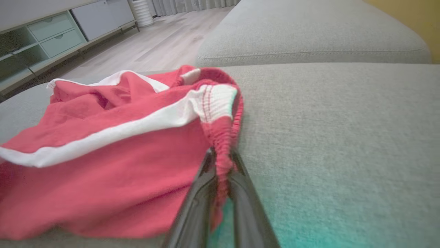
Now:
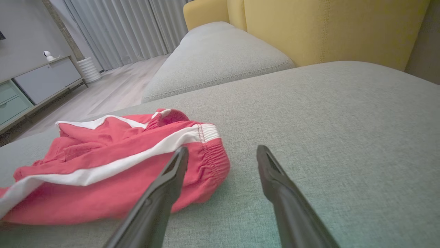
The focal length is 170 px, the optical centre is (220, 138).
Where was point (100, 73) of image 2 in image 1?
[153, 18]
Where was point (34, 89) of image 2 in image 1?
[89, 24]
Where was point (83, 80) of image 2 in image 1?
[136, 22]
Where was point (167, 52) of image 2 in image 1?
[225, 5]
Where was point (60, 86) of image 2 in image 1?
[113, 26]
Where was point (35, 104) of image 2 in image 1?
[89, 41]
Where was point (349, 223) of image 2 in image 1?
out of view
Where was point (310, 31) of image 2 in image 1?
out of view
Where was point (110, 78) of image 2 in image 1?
[162, 25]
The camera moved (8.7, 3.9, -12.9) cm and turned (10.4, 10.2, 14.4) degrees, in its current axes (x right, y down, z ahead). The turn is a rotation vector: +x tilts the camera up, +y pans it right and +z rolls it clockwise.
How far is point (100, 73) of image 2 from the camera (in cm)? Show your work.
In image 1: (153, 18)
Lens distortion: small
With the camera's turn undone = (153, 18) rotated by (-10.4, -10.2, -14.4) degrees = (99, 73)
Disparity in x = 99 - 100 = -1 px, too small to triangulate
Depth by eye ~ 337.7 cm
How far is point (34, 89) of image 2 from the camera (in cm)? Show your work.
In image 1: (89, 24)
Lens distortion: too large to triangulate
Depth by eye ~ 177.3 cm
